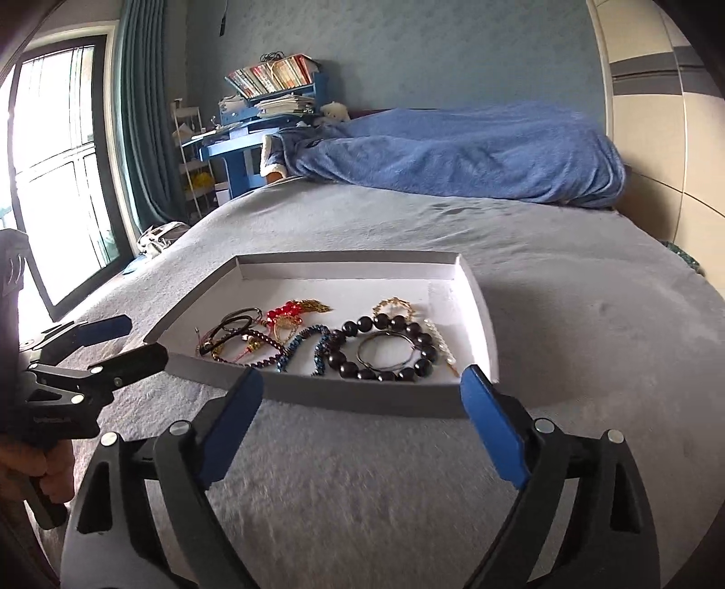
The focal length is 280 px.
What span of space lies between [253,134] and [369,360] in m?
1.54

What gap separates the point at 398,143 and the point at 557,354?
0.93 m

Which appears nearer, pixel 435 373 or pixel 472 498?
pixel 472 498

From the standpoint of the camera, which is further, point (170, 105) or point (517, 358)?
point (170, 105)

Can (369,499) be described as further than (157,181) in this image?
No

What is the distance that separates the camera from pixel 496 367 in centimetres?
15.4

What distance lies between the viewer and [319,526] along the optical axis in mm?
111

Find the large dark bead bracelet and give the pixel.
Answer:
(385, 349)

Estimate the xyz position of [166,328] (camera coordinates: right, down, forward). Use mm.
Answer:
(-192, 31, 228)

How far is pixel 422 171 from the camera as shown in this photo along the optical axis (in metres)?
0.84

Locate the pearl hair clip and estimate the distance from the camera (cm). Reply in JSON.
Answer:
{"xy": [442, 345], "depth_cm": 21.8}

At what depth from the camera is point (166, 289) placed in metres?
0.36

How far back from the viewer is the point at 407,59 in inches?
47.64

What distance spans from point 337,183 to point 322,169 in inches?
3.07

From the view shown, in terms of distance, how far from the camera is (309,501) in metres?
0.12

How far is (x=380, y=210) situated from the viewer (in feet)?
2.03

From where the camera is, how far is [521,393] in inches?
6.82

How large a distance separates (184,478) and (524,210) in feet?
2.61

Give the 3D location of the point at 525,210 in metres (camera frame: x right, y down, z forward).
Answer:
(0.441, -0.231, 0.618)
